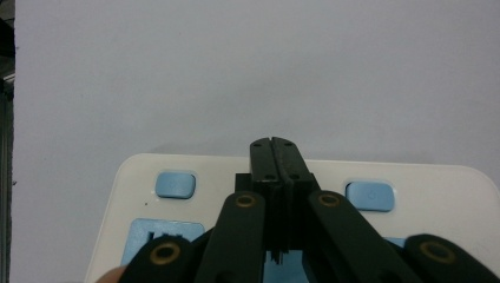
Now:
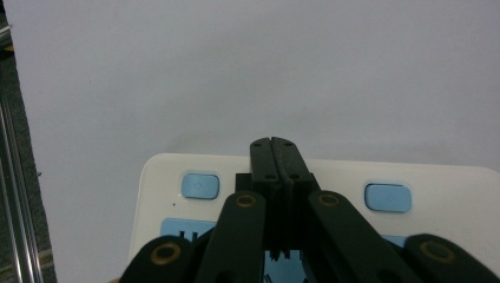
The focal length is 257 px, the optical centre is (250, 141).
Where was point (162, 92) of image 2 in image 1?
[150, 105]
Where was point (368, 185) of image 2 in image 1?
[349, 184]
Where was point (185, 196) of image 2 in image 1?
[159, 195]
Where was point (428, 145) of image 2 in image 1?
[411, 155]
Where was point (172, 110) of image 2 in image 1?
[158, 121]
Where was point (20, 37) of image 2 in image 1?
[23, 58]
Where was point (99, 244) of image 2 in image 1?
[64, 258]
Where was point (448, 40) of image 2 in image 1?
[421, 61]
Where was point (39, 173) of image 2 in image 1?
[14, 183]
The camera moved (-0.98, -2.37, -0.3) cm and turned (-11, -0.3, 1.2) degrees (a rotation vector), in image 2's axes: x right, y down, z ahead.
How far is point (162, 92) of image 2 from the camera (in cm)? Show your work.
In image 1: (150, 105)
Lens distortion: small
Without the rotation = (150, 105) rotated by (11, 0.3, -1.2) degrees = (146, 55)
Disparity in y = 55 - 92 = -37 px
Pixels from centre = 55 - 141 = -86 px
Depth = (focal length * move down - pixels from centre * move ahead) / disparity = (257 * (-2.37) - (-86) * (-0.3)) / (-37) = (-609.09 - 25.8) / (-37) = -634.89 / (-37) = 17.2 cm
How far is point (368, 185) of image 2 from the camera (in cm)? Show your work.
In image 1: (349, 184)
Lens distortion: small
Without the rotation = (349, 184) rotated by (11, 0.3, -1.2) degrees = (350, 132)
Disparity in y = 132 - 185 = -53 px
Pixels from centre = 132 - 141 = -9 px
Depth = (focal length * move down - pixels from centre * move ahead) / disparity = (257 * (-2.37) - (-9) * (-0.3)) / (-53) = (-609.09 - 2.7) / (-53) = -611.79 / (-53) = 11.5 cm
